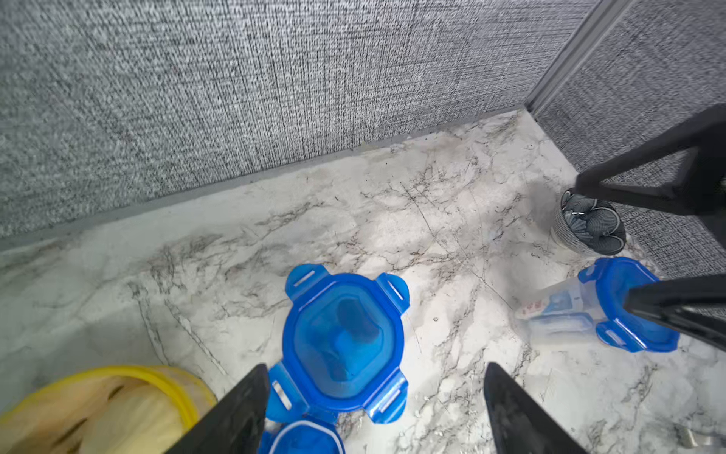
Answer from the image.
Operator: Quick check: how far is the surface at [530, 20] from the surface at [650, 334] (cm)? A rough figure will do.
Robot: 46
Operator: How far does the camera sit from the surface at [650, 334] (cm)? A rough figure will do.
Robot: 23
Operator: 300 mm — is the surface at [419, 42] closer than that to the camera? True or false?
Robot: False.
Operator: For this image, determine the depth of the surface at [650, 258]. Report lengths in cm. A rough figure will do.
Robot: 52
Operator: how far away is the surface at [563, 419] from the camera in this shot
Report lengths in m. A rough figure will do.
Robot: 0.32
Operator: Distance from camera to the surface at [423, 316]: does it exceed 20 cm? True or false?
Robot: True.
